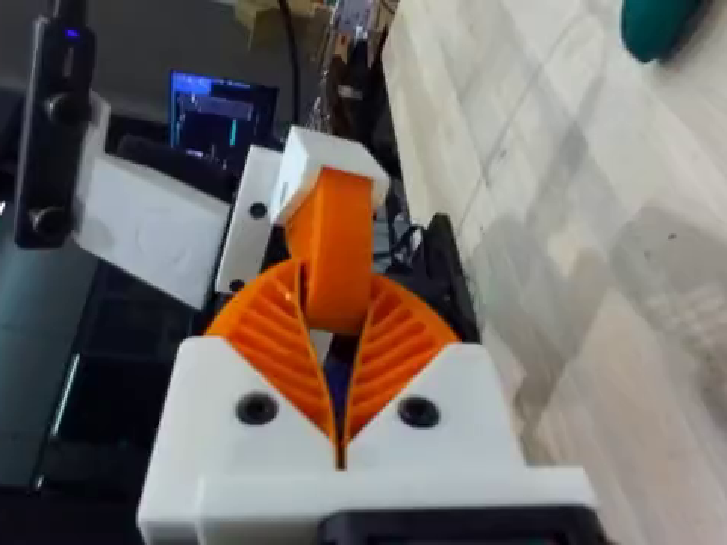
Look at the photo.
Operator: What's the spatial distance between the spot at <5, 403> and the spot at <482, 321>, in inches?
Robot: I get 153.9 in.
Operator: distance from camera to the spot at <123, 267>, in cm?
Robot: About 28.8 cm.
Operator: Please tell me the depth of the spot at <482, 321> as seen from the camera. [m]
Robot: Roughly 0.404 m.
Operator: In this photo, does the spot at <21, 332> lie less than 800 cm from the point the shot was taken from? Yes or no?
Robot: Yes.
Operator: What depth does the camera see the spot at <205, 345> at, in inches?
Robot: The camera is 6.0 in from the spot at <205, 345>.
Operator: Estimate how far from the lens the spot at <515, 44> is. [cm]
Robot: That's 41.9 cm.
